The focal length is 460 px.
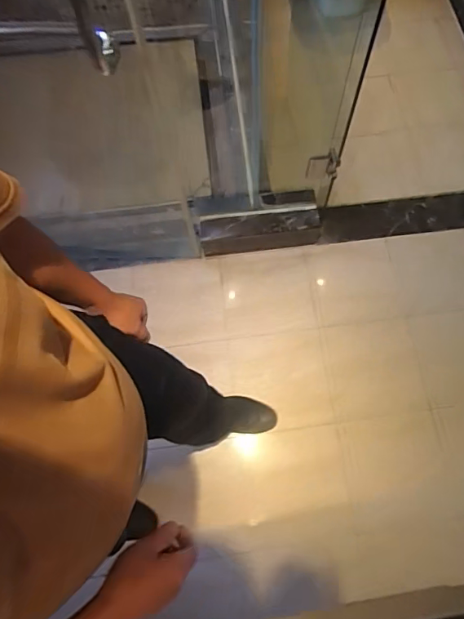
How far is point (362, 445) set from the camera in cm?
135.5

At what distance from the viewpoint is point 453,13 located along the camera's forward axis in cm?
174.4

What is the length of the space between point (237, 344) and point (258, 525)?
0.514 m

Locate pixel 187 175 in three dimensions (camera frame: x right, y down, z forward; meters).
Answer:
(-0.179, -0.556, 1.868)

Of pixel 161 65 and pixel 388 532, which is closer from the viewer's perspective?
pixel 388 532

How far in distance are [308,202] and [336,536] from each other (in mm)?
980

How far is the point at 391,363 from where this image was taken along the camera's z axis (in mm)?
1430

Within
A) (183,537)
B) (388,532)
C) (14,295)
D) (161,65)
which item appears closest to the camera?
(14,295)

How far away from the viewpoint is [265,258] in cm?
155.7

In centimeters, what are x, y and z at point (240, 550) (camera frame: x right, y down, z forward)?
(3.0, 66.8, 135.5)

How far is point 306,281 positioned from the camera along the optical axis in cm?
152.3

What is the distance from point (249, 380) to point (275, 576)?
52.9 centimetres

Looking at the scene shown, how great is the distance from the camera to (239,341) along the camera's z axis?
149.4 cm

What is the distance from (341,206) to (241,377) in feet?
2.328

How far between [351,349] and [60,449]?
1195 mm

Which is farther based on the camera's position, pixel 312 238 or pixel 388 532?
pixel 312 238

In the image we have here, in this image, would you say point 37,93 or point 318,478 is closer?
point 318,478

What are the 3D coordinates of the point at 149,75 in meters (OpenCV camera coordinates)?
(-0.324, -0.925, 1.766)

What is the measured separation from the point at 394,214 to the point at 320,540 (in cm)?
105.9

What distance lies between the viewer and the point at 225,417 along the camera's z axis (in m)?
1.309

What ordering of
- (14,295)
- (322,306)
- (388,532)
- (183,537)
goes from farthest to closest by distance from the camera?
(322,306) → (388,532) → (183,537) → (14,295)

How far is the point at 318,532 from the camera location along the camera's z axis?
1.302 m

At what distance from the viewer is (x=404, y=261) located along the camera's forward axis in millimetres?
1524
